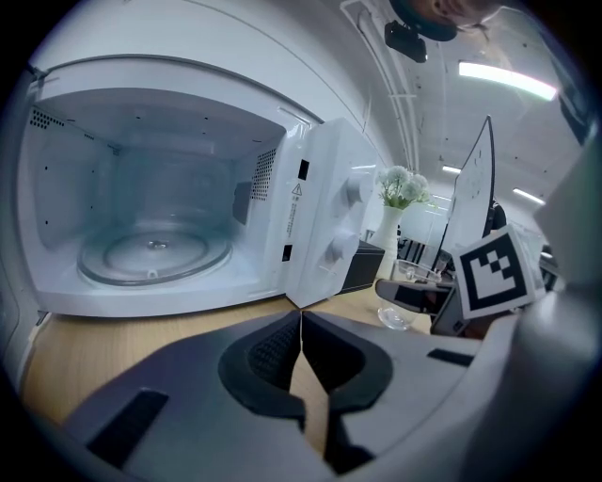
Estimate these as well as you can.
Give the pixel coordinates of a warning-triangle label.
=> x=295, y=189
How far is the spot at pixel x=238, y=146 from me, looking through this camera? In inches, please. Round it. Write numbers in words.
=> Eight inches
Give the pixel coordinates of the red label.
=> Not in the image
